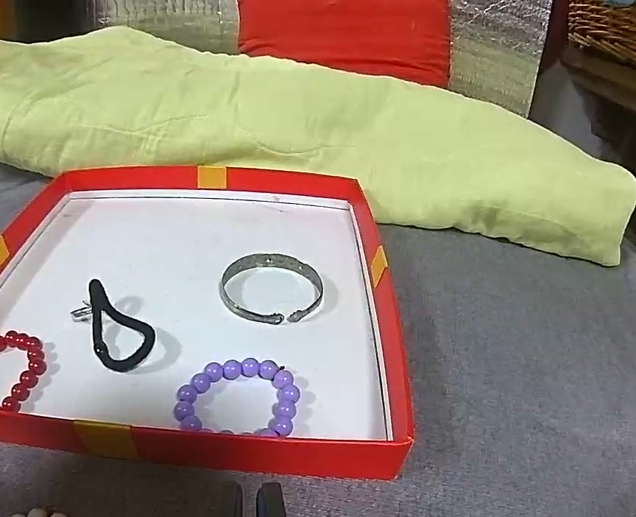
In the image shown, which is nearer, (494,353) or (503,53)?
(494,353)

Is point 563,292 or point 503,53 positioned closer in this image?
point 563,292

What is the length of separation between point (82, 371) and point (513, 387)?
0.249 meters

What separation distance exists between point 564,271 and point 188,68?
1.489ft

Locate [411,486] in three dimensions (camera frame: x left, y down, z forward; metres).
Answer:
(-0.046, 0.100, 0.183)

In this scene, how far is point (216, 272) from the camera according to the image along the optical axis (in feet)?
0.965

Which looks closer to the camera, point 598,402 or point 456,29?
point 598,402

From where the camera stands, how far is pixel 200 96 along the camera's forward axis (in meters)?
0.404

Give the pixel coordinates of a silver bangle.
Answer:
(271, 288)

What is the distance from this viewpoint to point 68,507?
14.7 centimetres

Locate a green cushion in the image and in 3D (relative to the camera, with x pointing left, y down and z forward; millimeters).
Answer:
[235, 114], at (70, -136, 401)

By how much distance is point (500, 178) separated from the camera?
1.292ft

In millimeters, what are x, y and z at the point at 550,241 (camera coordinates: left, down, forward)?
(-231, -29, 409)

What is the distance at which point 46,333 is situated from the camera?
230 mm

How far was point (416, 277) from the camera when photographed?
33.2cm

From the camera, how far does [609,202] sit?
38.8cm

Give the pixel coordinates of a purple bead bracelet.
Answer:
(239, 398)

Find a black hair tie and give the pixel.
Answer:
(118, 331)

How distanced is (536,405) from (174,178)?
12.99 inches

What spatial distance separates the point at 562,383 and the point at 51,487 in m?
0.303

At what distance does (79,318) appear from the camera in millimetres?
243

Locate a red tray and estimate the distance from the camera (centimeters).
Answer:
(161, 441), 16.4 centimeters
